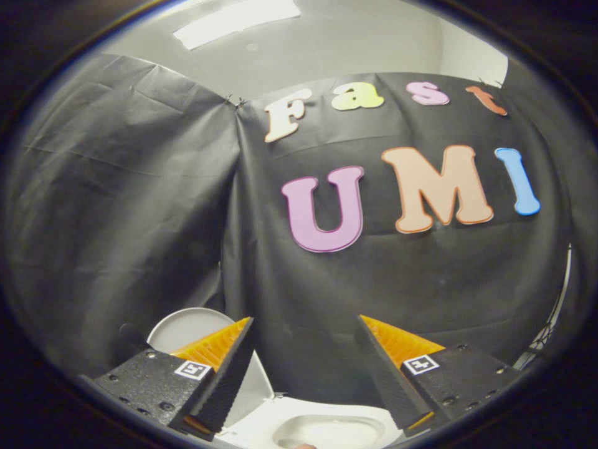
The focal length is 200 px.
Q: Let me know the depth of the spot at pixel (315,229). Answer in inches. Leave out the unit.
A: 25
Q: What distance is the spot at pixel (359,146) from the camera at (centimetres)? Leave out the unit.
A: 64
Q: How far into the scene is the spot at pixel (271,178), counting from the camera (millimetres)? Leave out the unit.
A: 795
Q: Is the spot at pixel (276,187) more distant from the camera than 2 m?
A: no
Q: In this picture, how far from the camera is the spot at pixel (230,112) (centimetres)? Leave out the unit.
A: 106
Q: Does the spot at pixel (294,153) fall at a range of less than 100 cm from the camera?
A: yes
